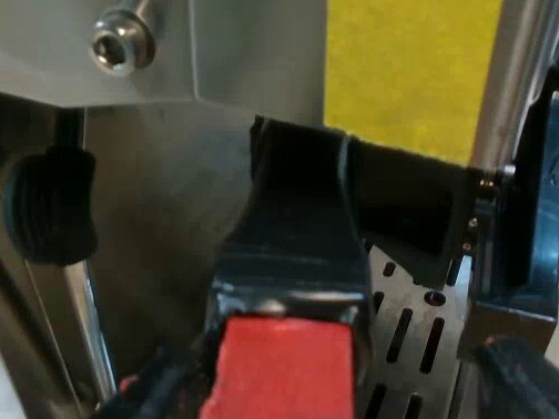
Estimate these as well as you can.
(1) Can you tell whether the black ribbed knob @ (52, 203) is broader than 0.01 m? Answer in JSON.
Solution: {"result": true}
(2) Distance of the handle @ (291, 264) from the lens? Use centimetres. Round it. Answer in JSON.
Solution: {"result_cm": 11}
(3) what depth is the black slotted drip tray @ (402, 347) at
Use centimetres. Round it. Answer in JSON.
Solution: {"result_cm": 31}
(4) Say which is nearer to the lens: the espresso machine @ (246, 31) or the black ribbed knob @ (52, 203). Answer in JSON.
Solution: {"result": "espresso machine"}
